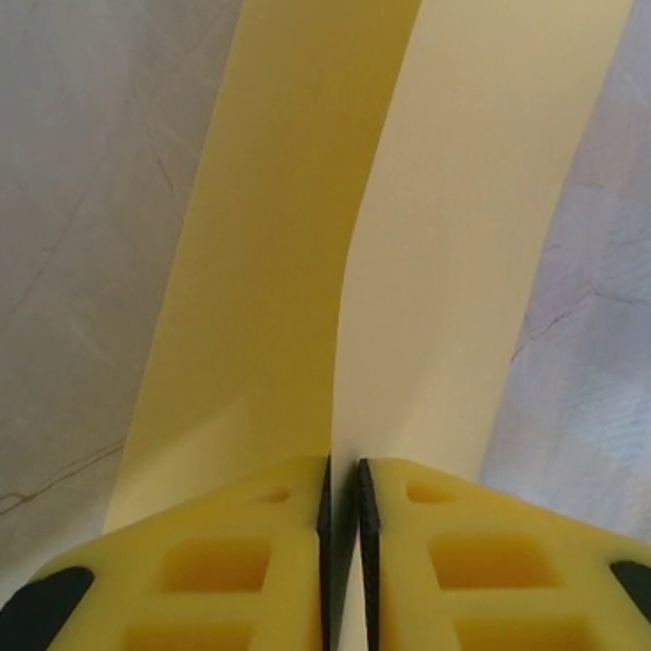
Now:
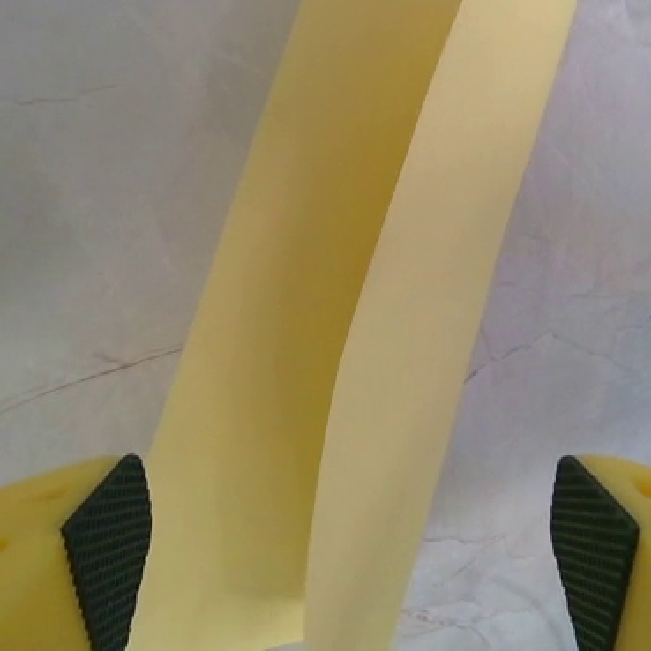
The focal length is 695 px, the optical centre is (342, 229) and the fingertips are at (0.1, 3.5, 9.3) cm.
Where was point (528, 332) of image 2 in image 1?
[572, 296]
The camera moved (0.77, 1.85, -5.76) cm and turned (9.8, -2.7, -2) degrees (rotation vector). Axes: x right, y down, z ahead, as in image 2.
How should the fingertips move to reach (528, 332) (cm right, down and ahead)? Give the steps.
Same point in image 1: (572, 296)
Lens distortion: small
Corrected for the turn = (572, 296) rotated by (-9.8, 2.7, 2) degrees = (613, 431)
Disparity in y = 431 - 332 = 99 px
Pixels from centre = 431 - 229 = 202 px
Depth = (focal length · move down - pixels from centre · move ahead) / disparity = (695 · 1.85 - 202 · (-5.76)) / 99 = (1285.75 - (-1163.52)) / 99 = 2449.27 / 99 = 24.7 cm
Right of the camera = (x - centre x) · depth / focal length = (528 - 342) · 24.7 / 695 = 6.6 cm
Down from the camera = (y - centre y) · depth / focal length = (332 - 229) · 24.7 / 695 = 3.7 cm
From the fingertips = (right, down, depth) - fingertips = (6.6, 3.7, 24.7) - (0.1, 3.5, 9.3) = (6.5, 0.2, 15.4) cm
Between the fingers? no
